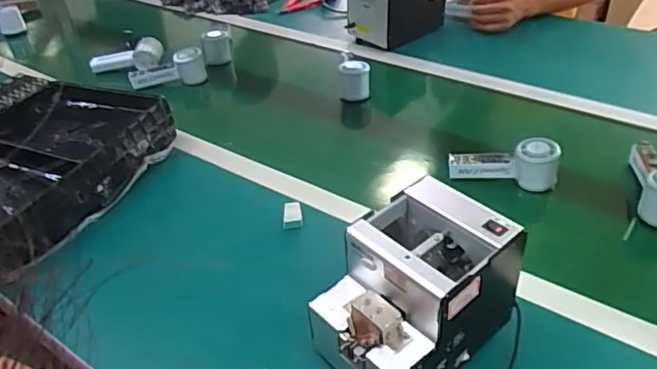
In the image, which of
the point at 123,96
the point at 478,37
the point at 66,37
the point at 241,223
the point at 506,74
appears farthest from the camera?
the point at 66,37

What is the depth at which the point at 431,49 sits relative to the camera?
1182 millimetres

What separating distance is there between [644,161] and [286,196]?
1.696 ft

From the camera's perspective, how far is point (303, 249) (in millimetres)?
745

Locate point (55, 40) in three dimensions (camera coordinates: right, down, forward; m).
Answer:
(-0.923, -0.487, 1.883)

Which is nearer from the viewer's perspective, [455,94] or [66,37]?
[455,94]

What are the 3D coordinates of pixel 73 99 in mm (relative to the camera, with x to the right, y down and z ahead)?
(-464, -155, 1013)

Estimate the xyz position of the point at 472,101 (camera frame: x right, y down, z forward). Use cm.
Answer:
(35.0, -20.3, 135.5)

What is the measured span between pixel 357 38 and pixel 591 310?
802 mm

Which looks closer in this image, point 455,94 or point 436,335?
point 436,335

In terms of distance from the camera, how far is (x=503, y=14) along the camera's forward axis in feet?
3.988

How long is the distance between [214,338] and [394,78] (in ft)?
2.332

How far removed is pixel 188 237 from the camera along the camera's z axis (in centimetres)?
79.3

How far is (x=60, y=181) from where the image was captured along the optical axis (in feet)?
2.601

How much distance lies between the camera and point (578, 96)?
1.011 metres

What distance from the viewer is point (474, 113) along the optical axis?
53.73 inches

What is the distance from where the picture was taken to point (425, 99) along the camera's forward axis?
1.397 m

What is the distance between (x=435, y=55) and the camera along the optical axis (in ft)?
3.820

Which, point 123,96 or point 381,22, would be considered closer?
point 123,96

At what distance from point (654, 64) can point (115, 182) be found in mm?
1013

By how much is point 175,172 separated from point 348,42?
54.3cm

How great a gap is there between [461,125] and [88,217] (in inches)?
35.93

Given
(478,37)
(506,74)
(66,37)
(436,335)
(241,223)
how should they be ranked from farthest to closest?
(66,37), (478,37), (506,74), (241,223), (436,335)
